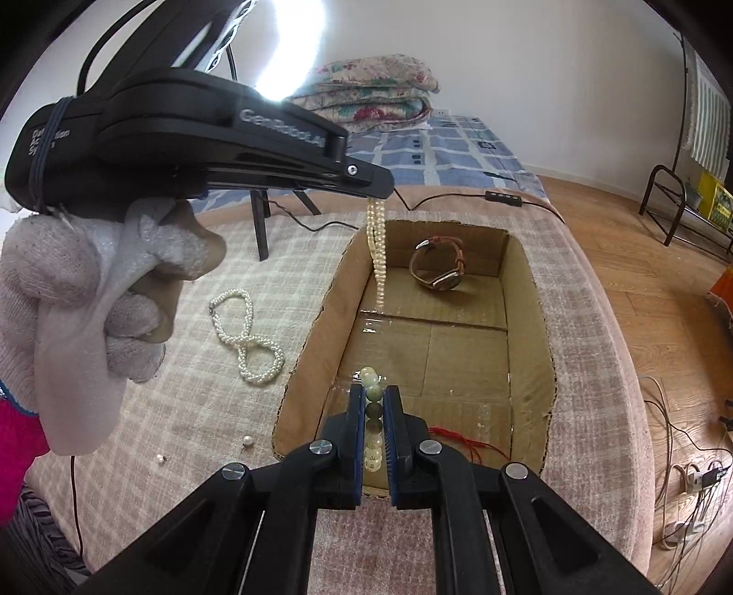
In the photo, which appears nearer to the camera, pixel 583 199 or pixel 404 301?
pixel 404 301

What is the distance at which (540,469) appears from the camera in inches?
4.83

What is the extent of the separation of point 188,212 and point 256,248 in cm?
35.8

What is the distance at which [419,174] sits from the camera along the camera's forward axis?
0.57m

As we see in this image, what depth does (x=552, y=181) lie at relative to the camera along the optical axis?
1224mm

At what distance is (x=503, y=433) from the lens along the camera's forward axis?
0.622ft

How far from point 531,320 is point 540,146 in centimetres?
158.5

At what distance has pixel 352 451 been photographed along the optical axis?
3.08 inches

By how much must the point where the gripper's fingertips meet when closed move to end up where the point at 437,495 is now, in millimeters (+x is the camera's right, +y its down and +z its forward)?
(17, 11, -66)

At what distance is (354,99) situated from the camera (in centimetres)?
80.9

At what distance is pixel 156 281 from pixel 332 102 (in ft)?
3.58

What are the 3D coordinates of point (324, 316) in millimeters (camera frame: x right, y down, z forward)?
(-36, -1, 225)

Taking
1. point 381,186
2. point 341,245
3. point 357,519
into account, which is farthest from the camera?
point 341,245

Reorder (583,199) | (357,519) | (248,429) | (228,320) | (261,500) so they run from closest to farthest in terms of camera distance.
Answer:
(261,500) < (357,519) < (248,429) < (228,320) < (583,199)

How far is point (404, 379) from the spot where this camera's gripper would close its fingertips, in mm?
114

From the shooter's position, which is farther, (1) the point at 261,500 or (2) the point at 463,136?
(2) the point at 463,136

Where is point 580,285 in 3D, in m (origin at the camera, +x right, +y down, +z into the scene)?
(0.259, -0.040, 0.272)

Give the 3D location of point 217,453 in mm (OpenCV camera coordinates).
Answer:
(-139, 124, 210)

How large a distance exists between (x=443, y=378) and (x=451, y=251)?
0.461 ft

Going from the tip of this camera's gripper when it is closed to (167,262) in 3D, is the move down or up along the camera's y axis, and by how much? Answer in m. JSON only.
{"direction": "up", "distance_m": 0.056}

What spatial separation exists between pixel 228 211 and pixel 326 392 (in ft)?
1.67

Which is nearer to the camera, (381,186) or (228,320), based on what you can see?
(381,186)

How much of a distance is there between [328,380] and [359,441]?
0.15 meters

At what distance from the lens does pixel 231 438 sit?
0.722 feet

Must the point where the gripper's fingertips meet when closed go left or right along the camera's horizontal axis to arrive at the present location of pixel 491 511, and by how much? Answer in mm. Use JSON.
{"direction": "right", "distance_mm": 34}

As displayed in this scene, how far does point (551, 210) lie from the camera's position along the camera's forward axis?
416 mm

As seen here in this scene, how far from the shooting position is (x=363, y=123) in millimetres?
893
